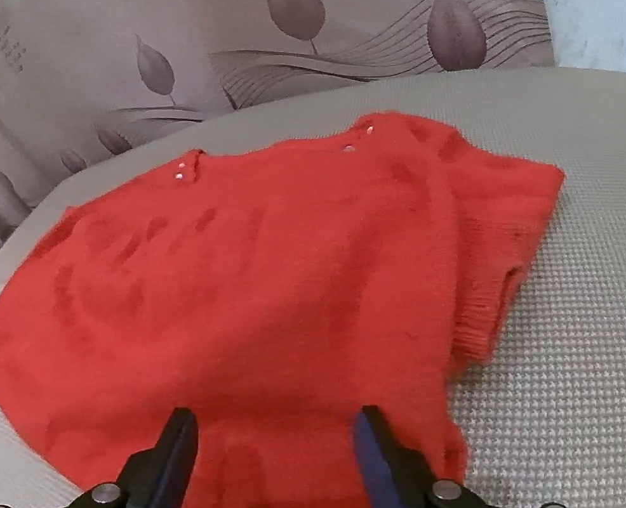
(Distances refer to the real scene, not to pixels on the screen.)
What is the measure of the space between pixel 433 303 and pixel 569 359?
5.7 cm

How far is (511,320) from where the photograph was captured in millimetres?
136

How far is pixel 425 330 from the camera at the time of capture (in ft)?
0.404

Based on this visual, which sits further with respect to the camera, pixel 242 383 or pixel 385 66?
pixel 385 66

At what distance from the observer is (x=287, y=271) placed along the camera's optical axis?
6.03 inches

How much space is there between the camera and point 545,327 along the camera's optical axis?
12.8 cm

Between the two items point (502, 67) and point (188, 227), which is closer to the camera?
point (188, 227)

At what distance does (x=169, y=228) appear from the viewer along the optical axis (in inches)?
8.78

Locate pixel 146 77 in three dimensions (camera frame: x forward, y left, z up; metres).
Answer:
(0.473, 0.222, 0.256)

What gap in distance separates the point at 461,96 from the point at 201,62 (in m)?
0.313

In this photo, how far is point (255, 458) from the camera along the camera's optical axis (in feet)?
0.403

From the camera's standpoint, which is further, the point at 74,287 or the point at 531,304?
the point at 74,287

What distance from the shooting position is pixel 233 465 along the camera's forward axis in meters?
0.122

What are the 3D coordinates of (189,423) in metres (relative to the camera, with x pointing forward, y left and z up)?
(0.100, 0.035, -0.048)

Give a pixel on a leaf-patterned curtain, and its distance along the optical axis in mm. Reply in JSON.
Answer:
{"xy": [279, 25], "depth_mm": 350}

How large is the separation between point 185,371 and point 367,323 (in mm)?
72

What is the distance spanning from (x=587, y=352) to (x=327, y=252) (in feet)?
0.356

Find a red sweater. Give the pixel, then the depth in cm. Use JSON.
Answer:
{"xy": [253, 317], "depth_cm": 14.1}

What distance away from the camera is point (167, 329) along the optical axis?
166 mm
